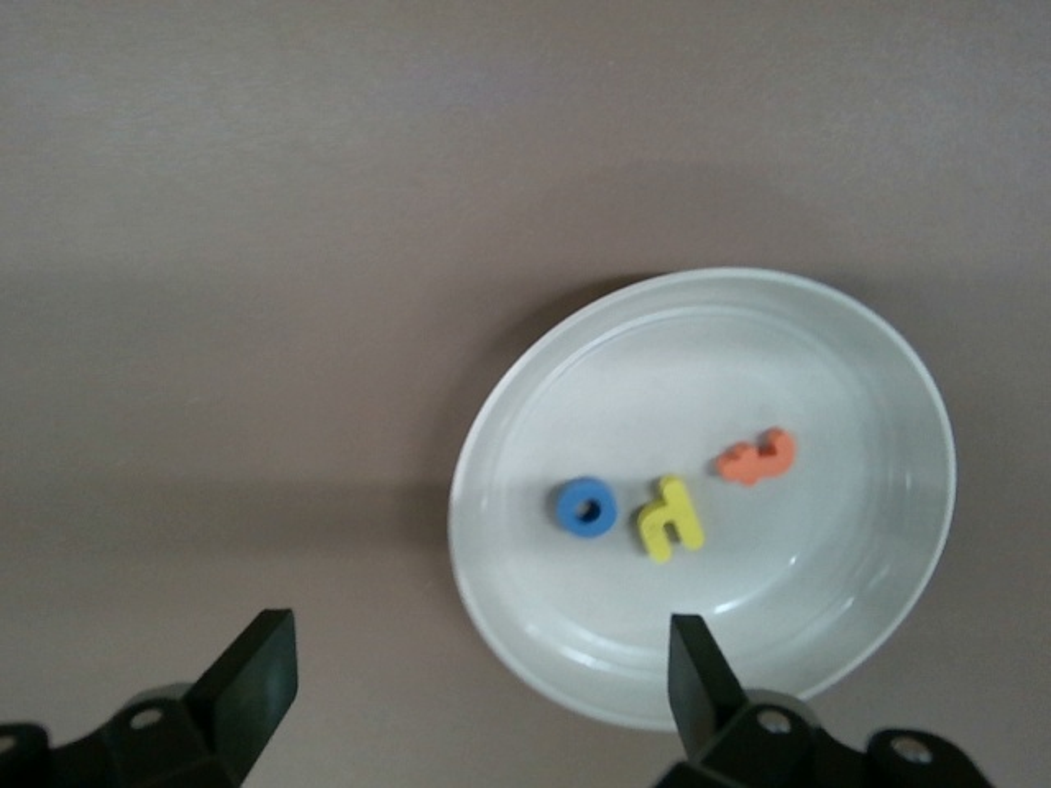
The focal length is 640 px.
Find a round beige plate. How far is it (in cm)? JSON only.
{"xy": [854, 641], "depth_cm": 27.3}
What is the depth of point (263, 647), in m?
0.13
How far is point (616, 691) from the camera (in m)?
0.28
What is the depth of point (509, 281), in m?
0.24
